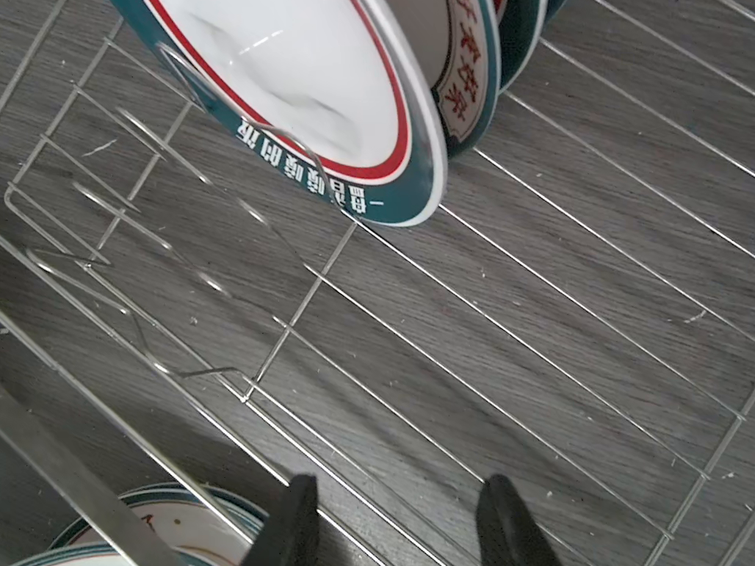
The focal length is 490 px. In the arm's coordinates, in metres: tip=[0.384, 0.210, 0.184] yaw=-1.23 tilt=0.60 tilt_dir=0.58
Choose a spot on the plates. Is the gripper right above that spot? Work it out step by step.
Plates: pixel (262, 1)
Spot straight below the gripper: (450, 356)
Offset right in the picture ≈ -0.054 m
Offset up in the picture ≈ 0.126 m
Picture right, in the arm's axes = (cos(yaw), sin(yaw)) = (cos(-1.23), sin(-1.23)) = (0.334, -0.942)
Picture up, in the arm's axes = (-sin(yaw), cos(yaw)) = (0.942, 0.334)
Move = offset right * picture right + offset up * picture up = -0.054 * (0.334, -0.942) + 0.126 * (0.942, 0.334) = (0.101, 0.093) m
Goal = tip + move = (0.384, 0.210) + (0.101, 0.093) = (0.485, 0.303) m
Length of the move = sqrt(0.101^2 + 0.093^2) = 0.137 m
Lined up (within 0.02 m)? 0.137 >= 0.02, so no
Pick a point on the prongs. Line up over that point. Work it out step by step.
Prongs: pixel (130, 219)
Spot straight below the gripper: (450, 356)
Offset right in the picture ≈ -0.182 m
Offset up in the picture ≈ 0.071 m
Picture right, in the arm's axes = (cos(yaw), sin(yaw)) = (cos(-1.23), sin(-1.23)) = (0.334, -0.942)
Picture up, in the arm's axes = (-sin(yaw), cos(yaw)) = (0.942, 0.334)
Move = offset right * picture right + offset up * picture up = -0.182 * (0.334, -0.942) + 0.071 * (0.942, 0.334) = (0.006, 0.195) m
Goal = tip + move = (0.384, 0.210) + (0.006, 0.195) = (0.390, 0.405) m
Length of the move = sqrt(0.006^2 + 0.195^2) = 0.195 m
Already lined up (within 0.02 m)? 0.195 >= 0.02, so no
